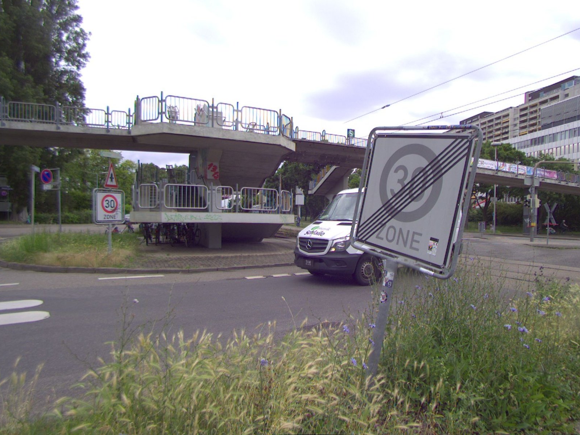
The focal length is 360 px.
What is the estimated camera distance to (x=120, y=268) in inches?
383

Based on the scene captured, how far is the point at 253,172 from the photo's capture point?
57.0 ft

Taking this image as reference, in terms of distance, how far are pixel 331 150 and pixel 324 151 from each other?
740 millimetres

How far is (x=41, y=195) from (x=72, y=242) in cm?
3838

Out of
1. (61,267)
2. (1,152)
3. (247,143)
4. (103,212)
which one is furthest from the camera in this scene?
(1,152)

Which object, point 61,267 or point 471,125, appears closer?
point 471,125

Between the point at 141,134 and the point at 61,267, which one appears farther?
the point at 141,134

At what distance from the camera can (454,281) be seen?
26.4 feet

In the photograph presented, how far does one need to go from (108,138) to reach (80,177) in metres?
66.7

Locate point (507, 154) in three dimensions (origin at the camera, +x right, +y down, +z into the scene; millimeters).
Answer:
(35148, -9857, 55604)

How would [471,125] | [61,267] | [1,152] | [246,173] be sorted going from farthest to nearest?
1. [1,152]
2. [246,173]
3. [61,267]
4. [471,125]

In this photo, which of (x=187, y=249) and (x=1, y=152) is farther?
(x=1, y=152)

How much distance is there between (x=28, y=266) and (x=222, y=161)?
8.00 meters

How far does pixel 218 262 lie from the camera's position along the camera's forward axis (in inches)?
420

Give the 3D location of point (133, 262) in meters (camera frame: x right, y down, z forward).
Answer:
(-4.37, 1.22, 10.36)

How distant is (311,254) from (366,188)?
6039 mm

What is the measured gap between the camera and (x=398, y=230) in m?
2.41

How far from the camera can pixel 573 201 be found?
162 ft

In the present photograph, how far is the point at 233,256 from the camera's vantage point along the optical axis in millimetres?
11952

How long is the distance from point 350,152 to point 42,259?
19.3 meters

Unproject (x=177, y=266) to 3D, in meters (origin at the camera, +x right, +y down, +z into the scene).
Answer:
(-3.06, 1.31, 9.97)

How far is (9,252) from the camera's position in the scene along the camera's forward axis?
36.7 feet

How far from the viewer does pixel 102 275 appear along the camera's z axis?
861cm
